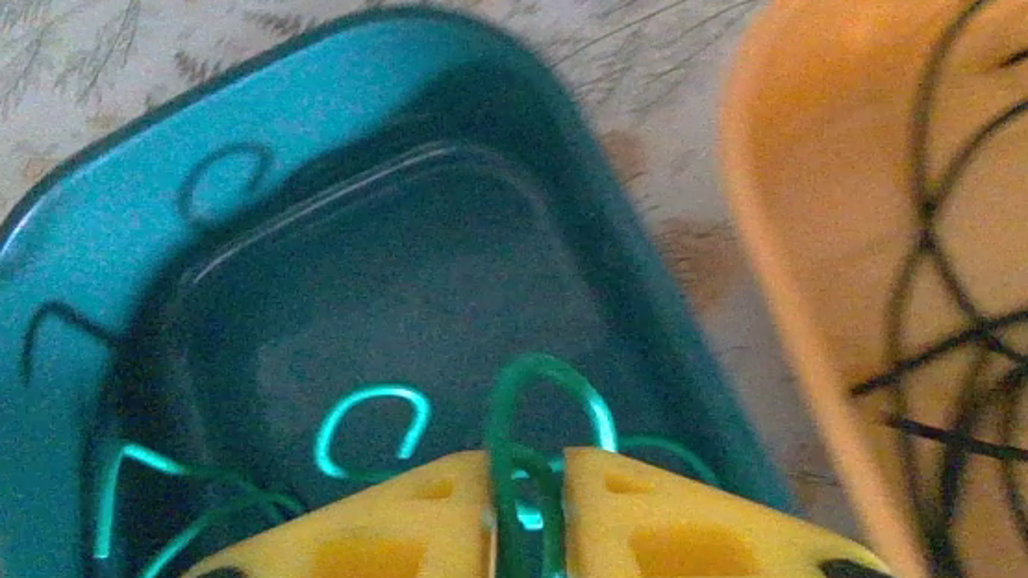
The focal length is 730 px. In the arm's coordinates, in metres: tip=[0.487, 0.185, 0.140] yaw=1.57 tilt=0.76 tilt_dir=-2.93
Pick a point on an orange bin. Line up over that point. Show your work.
Orange bin: pixel (830, 69)
Spot straight below the gripper: (607, 461)
Offset right in the image: about 0.068 m
Offset up in the image: about 0.100 m
Image right, in the arm's axes = (cos(yaw), sin(yaw)) = (cos(1.57), sin(1.57)) = (0.001, 1.000)
Image up, in the arm's axes = (-sin(yaw), cos(yaw)) = (-1.000, 0.001)
Move = offset right * image right + offset up * image up = 0.068 * (0.001, 1.000) + 0.100 * (-1.000, 0.001) = (-0.100, 0.068) m
New position = tip + move = (0.487, 0.185) + (-0.100, 0.068) = (0.387, 0.253) m
Distance to move = sqrt((-0.100)^2 + 0.068^2) = 0.121 m
Lined up before moving (within 0.02 m)? 0.121 >= 0.02, so no
